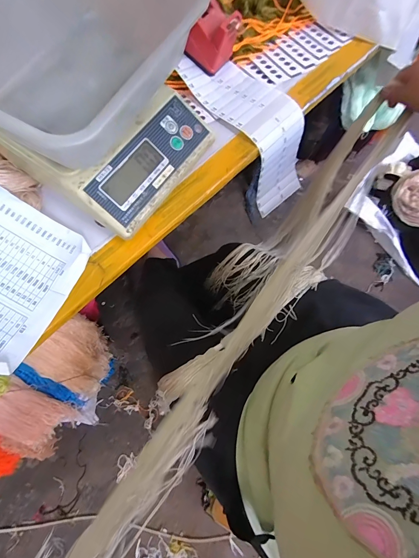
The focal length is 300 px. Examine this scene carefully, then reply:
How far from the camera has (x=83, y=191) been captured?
347mm

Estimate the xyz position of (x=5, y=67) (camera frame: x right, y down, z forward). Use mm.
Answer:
(-238, -240, 338)

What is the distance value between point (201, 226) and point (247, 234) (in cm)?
18.0

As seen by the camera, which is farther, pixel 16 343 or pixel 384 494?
pixel 16 343

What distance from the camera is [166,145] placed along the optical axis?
40.2cm

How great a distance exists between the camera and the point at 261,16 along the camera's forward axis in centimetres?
54.8

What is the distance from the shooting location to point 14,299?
333 mm

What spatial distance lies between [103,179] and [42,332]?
0.198 meters

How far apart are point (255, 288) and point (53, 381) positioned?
0.410 metres

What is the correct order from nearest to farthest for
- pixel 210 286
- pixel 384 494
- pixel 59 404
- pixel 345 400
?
pixel 384 494 → pixel 345 400 → pixel 59 404 → pixel 210 286

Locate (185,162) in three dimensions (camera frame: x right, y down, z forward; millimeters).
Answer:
(-39, -153, 412)

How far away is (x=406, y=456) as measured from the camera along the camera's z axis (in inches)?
6.97

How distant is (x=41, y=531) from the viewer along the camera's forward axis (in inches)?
28.52

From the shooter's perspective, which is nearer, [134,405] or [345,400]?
[345,400]

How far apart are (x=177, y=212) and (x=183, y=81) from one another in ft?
0.720

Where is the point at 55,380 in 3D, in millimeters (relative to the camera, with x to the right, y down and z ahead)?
(-286, 188, 506)

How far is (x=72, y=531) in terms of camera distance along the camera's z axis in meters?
0.734

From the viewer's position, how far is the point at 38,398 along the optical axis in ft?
1.607

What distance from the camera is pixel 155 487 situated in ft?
1.178

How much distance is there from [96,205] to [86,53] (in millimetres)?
194

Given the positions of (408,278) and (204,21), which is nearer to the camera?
(204,21)

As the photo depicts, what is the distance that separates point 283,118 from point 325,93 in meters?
0.100

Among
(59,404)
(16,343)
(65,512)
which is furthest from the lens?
(65,512)
